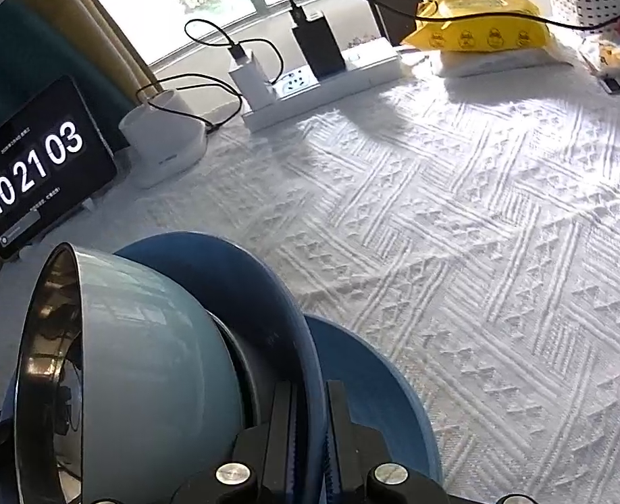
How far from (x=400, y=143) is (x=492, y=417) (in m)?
0.241

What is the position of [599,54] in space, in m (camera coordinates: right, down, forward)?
(0.271, -0.192, 0.289)

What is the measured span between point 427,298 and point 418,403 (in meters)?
0.087

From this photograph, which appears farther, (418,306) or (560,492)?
(418,306)

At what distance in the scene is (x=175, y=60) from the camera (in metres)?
1.868

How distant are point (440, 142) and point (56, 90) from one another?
0.493 meters

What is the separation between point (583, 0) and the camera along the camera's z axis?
291mm

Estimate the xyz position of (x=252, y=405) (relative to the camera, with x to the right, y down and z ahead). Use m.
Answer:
(-0.016, 0.043, 0.110)

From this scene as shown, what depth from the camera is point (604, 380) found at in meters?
0.162

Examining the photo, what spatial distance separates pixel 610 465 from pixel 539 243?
0.138 metres

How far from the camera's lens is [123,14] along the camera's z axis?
1.674 metres

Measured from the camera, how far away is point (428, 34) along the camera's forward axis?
35.7cm

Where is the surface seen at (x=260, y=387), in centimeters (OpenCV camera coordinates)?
(-1.4, 3.9, 11.4)

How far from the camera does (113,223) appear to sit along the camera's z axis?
17.90 inches

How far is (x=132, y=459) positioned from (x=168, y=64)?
217.8 centimetres

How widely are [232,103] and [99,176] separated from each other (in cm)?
20.3

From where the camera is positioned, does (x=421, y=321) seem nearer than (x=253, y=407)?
No

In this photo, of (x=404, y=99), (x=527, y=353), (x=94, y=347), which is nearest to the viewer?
(x=94, y=347)

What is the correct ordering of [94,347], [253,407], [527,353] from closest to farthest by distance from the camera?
[94,347], [253,407], [527,353]

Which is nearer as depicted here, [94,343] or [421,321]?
[94,343]

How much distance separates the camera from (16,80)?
17.70 inches

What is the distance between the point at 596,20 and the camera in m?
0.300

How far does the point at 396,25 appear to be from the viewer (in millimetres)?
519
